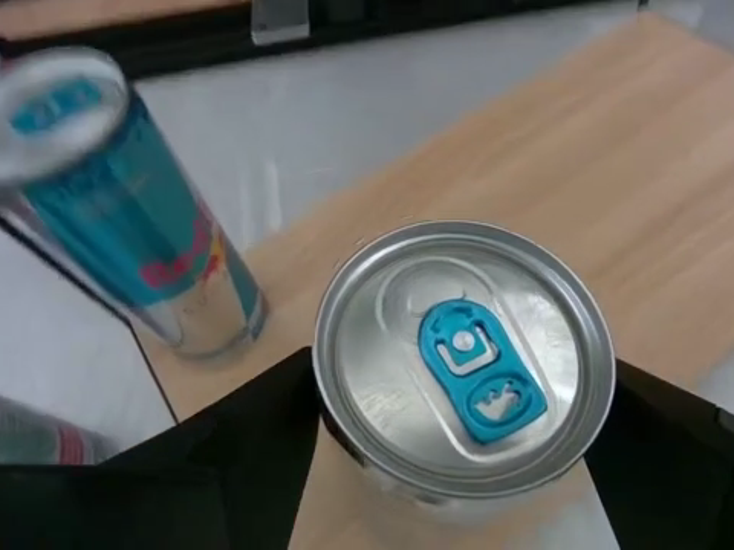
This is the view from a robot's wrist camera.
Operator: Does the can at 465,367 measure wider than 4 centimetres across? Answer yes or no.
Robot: Yes
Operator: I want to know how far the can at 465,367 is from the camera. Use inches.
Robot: Maybe 3.4 inches.
